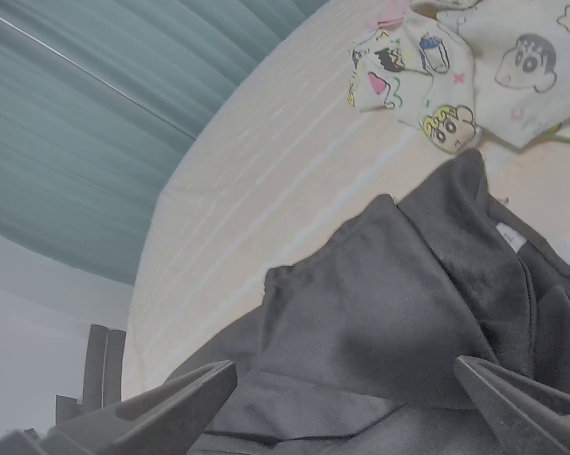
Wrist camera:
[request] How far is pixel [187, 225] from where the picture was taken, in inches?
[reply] The camera sees pixel [187, 225] at a depth of 22.3in.
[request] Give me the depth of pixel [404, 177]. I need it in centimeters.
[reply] Pixel [404, 177] lies at roughly 17.1cm from the camera.
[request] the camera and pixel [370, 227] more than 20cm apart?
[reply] No
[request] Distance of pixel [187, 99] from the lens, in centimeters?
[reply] The distance from the camera to pixel [187, 99] is 133.5cm.
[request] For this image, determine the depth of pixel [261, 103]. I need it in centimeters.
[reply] Relative to the camera, pixel [261, 103] sits at a depth of 58.2cm.
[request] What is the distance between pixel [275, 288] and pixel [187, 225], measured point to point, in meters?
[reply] The real-world distance between pixel [275, 288] and pixel [187, 225] is approximately 0.417m.
